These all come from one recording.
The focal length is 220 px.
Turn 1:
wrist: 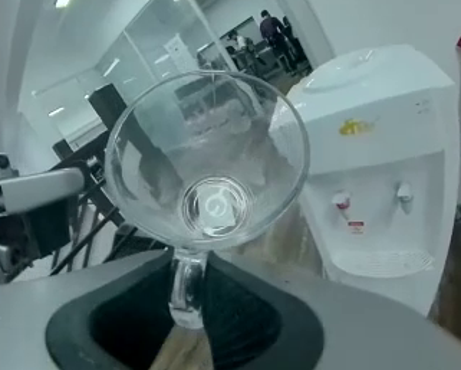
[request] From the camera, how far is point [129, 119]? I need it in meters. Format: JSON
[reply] {"result_m": 0.100}
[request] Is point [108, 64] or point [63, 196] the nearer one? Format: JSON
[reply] {"result": "point [63, 196]"}
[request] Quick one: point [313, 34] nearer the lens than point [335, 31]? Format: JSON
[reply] {"result": false}
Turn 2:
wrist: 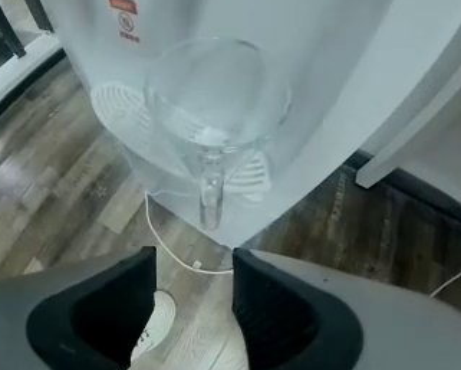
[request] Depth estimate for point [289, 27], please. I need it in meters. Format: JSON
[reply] {"result_m": 0.091}
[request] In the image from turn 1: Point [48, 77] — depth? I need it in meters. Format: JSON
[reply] {"result_m": 2.606}
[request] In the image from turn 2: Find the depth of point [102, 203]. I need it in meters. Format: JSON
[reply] {"result_m": 0.590}
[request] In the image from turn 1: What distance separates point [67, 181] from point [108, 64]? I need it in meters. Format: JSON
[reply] {"result_m": 4.110}
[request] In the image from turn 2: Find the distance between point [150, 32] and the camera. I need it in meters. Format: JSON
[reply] {"result_m": 0.132}
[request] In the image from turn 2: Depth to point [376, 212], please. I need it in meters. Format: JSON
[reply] {"result_m": 0.727}
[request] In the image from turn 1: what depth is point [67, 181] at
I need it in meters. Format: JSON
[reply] {"result_m": 0.154}
